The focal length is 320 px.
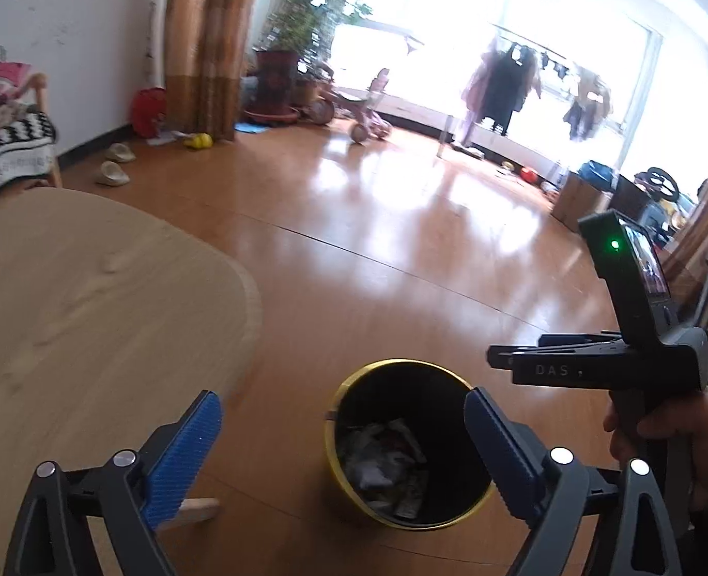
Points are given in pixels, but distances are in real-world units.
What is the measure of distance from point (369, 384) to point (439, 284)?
26.49 inches

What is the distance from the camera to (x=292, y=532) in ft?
1.378

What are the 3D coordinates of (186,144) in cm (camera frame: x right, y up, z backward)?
(-96.8, 86.1, -154.0)

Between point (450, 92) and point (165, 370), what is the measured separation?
304.9 cm

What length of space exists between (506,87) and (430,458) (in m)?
2.386

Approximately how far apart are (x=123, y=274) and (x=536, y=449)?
276mm

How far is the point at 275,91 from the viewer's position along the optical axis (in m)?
1.950

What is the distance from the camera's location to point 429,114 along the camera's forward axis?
8.682 feet

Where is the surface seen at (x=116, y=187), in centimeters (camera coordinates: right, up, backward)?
(-109.0, 48.5, -111.8)

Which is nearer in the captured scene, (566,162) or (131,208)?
(131,208)

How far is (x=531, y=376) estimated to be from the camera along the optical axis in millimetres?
174

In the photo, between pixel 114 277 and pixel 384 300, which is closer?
pixel 114 277

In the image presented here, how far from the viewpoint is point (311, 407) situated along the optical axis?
2.047 ft

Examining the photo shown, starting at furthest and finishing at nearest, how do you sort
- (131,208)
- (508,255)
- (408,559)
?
(508,255), (408,559), (131,208)

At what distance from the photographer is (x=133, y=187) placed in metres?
1.137

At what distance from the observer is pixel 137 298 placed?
0.192 metres

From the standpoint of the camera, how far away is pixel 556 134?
224.2 cm

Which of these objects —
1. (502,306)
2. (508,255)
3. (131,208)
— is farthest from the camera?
(508,255)

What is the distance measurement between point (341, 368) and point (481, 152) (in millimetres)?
2709

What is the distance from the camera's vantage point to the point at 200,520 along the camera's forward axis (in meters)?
0.357

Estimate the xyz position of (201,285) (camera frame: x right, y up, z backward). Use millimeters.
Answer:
(-113, 3, -217)

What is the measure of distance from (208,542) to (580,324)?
1.437 meters
